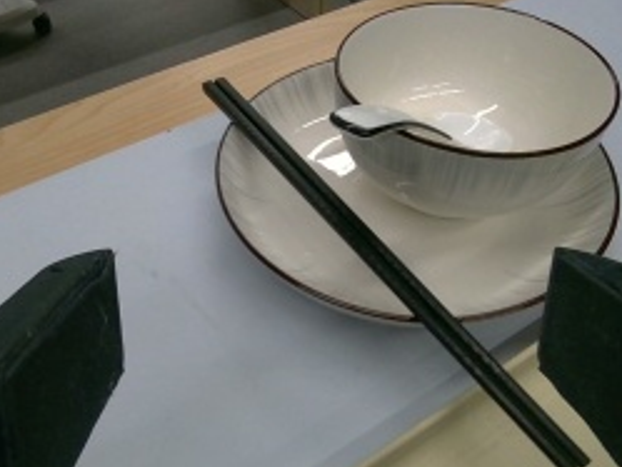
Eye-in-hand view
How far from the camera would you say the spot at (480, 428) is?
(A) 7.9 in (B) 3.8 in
(A) 7.9 in
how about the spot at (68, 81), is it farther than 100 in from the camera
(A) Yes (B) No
(B) No
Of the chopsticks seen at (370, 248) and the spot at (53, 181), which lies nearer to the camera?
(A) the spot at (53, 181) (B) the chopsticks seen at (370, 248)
(B) the chopsticks seen at (370, 248)
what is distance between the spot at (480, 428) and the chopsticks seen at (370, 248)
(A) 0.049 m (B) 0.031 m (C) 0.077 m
(C) 0.077 m
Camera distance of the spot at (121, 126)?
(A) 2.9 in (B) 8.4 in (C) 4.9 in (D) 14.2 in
(D) 14.2 in
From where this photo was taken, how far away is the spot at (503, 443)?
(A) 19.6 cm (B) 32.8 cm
(A) 19.6 cm
